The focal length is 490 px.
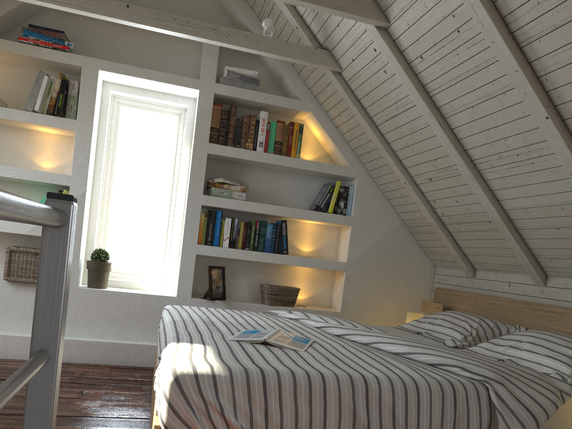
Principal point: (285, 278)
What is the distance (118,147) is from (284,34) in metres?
1.33

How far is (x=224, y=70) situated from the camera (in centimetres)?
313

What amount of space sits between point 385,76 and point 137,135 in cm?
176

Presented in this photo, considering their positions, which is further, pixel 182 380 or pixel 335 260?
pixel 335 260

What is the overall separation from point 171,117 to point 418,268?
2058 mm

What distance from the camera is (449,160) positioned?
2.55m

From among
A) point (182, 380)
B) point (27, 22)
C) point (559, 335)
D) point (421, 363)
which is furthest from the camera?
point (27, 22)

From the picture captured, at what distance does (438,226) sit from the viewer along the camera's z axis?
3051mm

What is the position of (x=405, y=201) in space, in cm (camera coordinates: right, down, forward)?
(79, -51, 327)

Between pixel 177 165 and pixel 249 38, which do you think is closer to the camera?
pixel 249 38

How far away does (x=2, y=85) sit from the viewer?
9.90 ft

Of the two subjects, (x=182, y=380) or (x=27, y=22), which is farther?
(x=27, y=22)

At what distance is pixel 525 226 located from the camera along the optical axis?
2.41 meters

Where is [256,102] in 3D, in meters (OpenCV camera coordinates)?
(-0.20, -1.15, 3.23)

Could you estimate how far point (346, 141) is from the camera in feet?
11.0

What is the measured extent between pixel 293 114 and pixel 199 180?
32.6 inches

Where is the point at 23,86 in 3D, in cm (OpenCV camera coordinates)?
(-163, -119, 304)

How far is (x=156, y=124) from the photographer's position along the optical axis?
11.2ft

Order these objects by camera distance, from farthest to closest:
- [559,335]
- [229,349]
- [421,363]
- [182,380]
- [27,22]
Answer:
1. [27,22]
2. [559,335]
3. [421,363]
4. [229,349]
5. [182,380]

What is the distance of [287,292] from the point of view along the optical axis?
334 cm

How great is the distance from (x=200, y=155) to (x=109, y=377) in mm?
1465

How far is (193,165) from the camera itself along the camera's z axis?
3133mm

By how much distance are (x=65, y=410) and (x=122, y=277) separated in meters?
1.33
